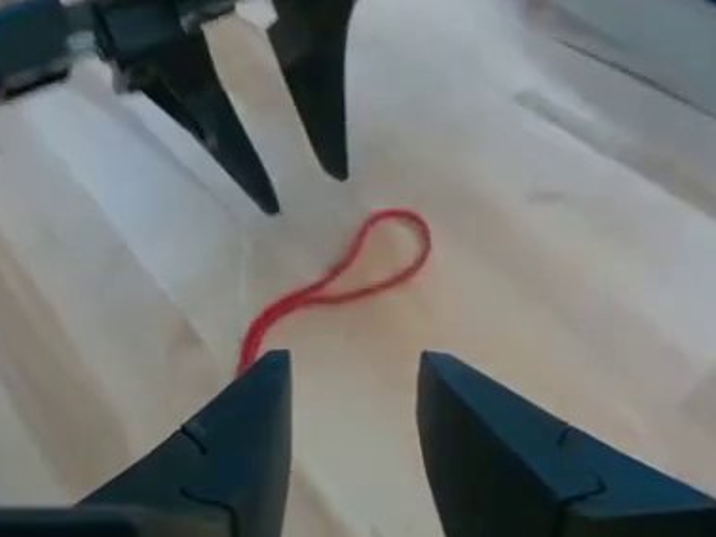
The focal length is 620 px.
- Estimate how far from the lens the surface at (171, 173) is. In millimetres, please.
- 300 mm
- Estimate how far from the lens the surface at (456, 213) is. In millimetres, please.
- 263 mm
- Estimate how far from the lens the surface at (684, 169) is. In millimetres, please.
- 260 mm
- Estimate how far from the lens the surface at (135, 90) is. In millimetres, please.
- 232 mm
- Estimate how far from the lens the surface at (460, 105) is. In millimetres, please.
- 297 mm
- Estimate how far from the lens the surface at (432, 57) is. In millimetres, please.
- 317 mm
